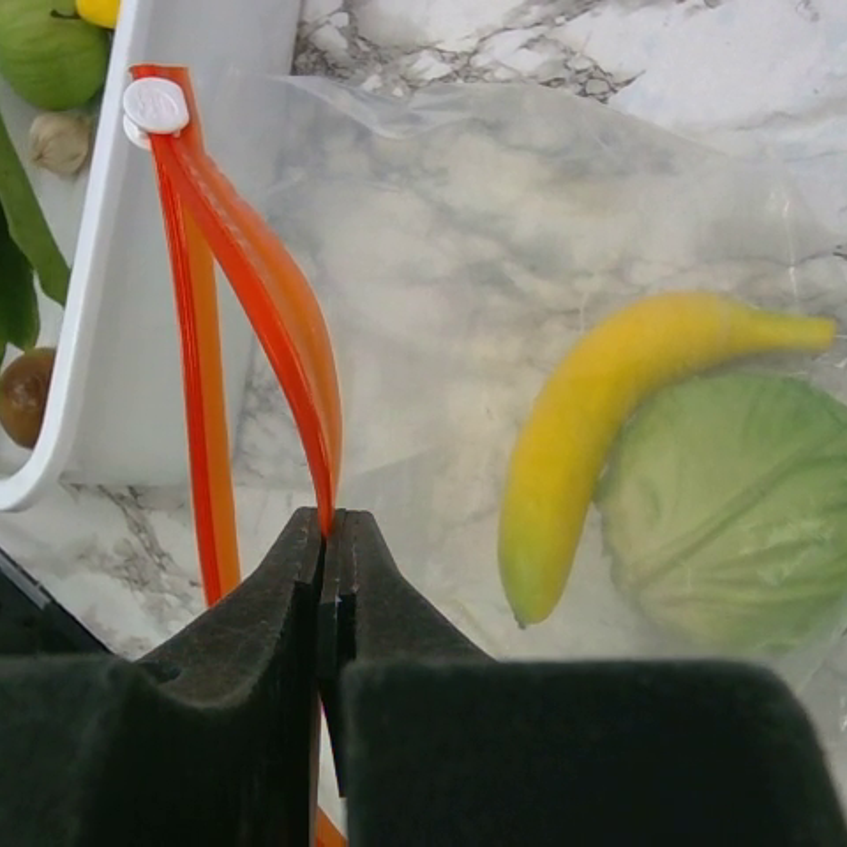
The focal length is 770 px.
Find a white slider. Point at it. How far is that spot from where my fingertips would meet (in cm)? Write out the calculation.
Where the fingertips would meet: at (333, 523), depth ~ 14.9 cm
White slider: at (154, 106), depth ~ 15.8 cm
Forward = object depth - fingertip depth = 15.8 - 14.9 = 0.9 cm
Right of the fingertips ~ -3.8 cm
Down from the fingertips ~ -8.5 cm
Distance = sqrt(forward**2 + right**2 + down**2) = sqrt(0.9**2 + (-3.8)**2 + (-8.5)**2) = 9.4 cm
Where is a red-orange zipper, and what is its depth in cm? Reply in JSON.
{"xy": [260, 300], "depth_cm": 13.6}
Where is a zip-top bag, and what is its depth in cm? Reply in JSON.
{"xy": [498, 230], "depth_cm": 39.7}
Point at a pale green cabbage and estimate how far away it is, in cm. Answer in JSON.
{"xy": [754, 512], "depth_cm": 23.7}
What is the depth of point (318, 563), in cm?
11.1
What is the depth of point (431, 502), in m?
0.393
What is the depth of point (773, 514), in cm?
23.4
